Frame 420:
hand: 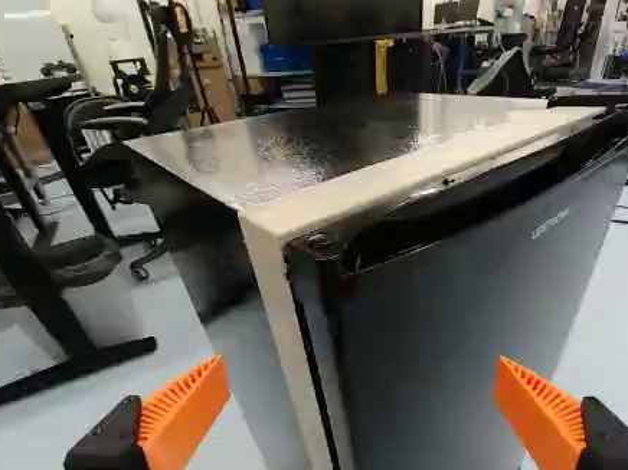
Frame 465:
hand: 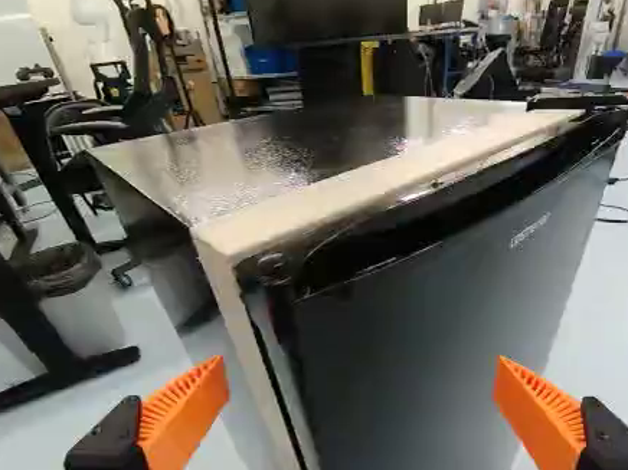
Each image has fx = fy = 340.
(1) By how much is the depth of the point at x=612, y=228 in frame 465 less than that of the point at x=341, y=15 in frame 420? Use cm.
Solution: 213.9 centimetres.
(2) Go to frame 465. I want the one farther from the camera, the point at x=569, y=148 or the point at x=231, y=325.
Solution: The point at x=569, y=148.
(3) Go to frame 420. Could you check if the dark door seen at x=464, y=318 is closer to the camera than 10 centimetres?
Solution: No.
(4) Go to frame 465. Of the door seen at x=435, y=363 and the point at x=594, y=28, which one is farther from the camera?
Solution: The point at x=594, y=28.
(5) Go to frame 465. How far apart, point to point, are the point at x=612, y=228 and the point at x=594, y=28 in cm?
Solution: About 735.7 centimetres.
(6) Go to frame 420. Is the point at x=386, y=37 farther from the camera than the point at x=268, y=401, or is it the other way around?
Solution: The point at x=386, y=37.
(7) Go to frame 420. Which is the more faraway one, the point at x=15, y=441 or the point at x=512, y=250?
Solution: The point at x=15, y=441.
